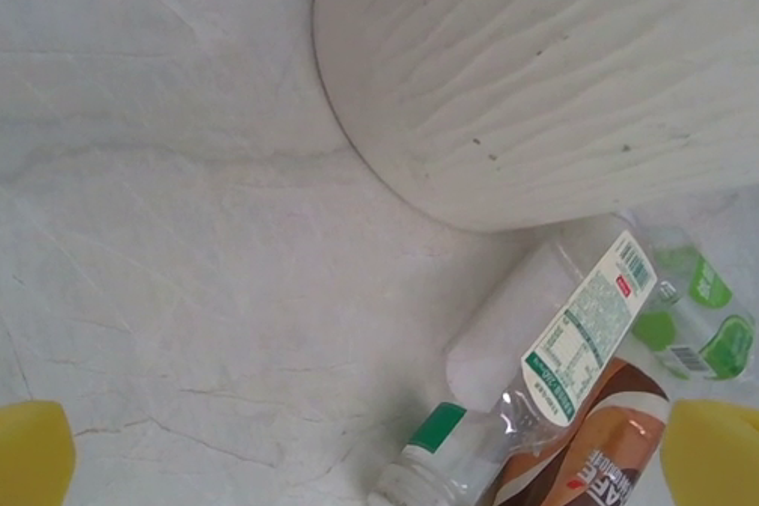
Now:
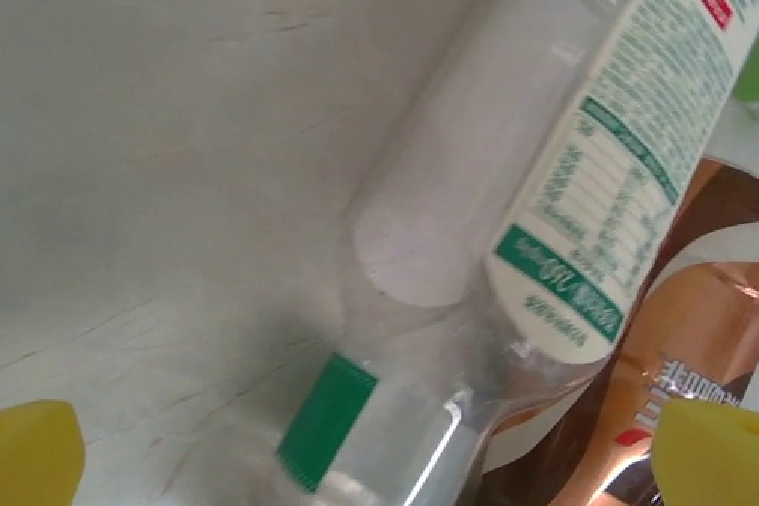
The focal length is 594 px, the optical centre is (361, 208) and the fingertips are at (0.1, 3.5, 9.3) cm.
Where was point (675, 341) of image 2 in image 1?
[598, 442]
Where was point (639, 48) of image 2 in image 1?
[589, 295]
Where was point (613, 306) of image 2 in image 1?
[570, 402]
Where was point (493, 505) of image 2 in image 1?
out of view
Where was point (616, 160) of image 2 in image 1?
[577, 338]
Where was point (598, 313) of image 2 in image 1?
[564, 402]
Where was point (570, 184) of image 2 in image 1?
[557, 341]
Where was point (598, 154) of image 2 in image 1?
[569, 333]
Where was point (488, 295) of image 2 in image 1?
[520, 377]
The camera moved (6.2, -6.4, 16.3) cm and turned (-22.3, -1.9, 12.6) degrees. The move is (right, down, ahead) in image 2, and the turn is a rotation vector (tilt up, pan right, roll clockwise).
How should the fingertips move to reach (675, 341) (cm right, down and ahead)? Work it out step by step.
In image 1: (598, 442)
Lens distortion: small
Corrected for the turn = (598, 442) rotated by (22.3, 1.9, -12.6) degrees = (626, 147)
Shift in y = 147 - 341 = -194 px
Pixels from centre = 147 - 208 = -61 px
Depth = (focal length * move down - pixels from centre * move ahead) / shift = (594 * (-6.4) - (-61) * 16.3) / (-194) = (-3801.6 - (-994.3)) / (-194) = -2807.3 / (-194) = 14.5 cm
Right of the camera = (x - centre x) * depth / focal length = (675 - 361) * 14.5 / 594 = 7.7 cm
Down from the camera = (y - centre y) * depth / focal length = (341 - 208) * 14.5 / 594 = 3.2 cm
From the fingertips = (right, down, depth) - fingertips = (7.7, 3.2, 14.5) - (0.1, 3.5, 9.3) = (7.6, -0.3, 5.2) cm
If I closed now, would that point be between the fingertips? no
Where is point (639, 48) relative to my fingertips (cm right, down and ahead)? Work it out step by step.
In image 1: (589, 295)
Lens distortion: too large to triangulate
Depth by eye ≈ 12.4 cm
Right of the camera = (x - centre x) * depth / focal length = (639 - 361) * 12.4 / 594 = 5.8 cm
Down from the camera = (y - centre y) * depth / focal length = (48 - 208) * 12.4 / 594 = -3.3 cm
From the fingertips = (right, down, depth) - fingertips = (5.8, -3.3, 12.4) - (0.1, 3.5, 9.3) = (5.7, -6.8, 3.1) cm
If I closed now, would that point be between the fingertips? no
